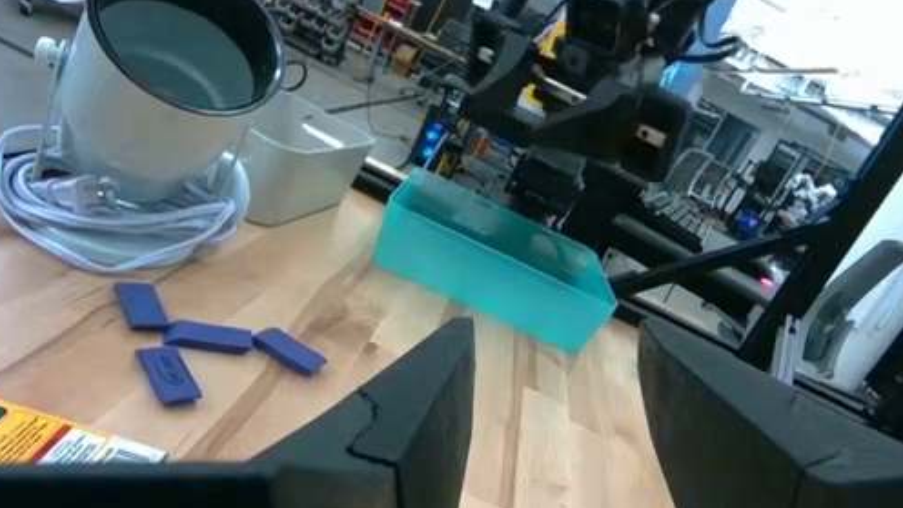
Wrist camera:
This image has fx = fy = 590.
Would it be wrong to say the gripper is to the left of the small blue-purple block at <190, 334> in the wrist camera image?
yes
Suppose the robot wants the small blue-purple block at <190, 334> to leave its view as fast as possible. Should it rotate the camera left or right?
right
If the gripper visits the small blue block at <273, 341> and then comes home, is the outward part of the trip rightward as seen from the wrist camera?
no
To get the small blue block at <273, 341> closer to the gripper, should someone slide it left or right in the camera image?
right
